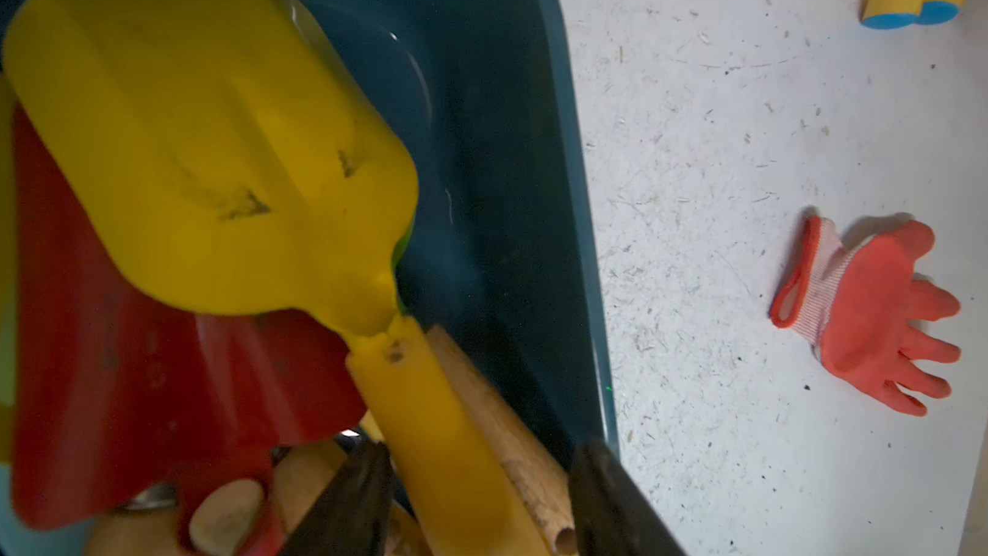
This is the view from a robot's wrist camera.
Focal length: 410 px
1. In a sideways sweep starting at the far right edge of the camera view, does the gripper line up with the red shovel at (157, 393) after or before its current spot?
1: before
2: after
2: after
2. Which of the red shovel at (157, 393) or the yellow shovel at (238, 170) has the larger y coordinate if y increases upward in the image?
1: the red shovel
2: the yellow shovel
2: the yellow shovel
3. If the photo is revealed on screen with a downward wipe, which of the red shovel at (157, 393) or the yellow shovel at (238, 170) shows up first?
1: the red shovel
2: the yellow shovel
2: the yellow shovel
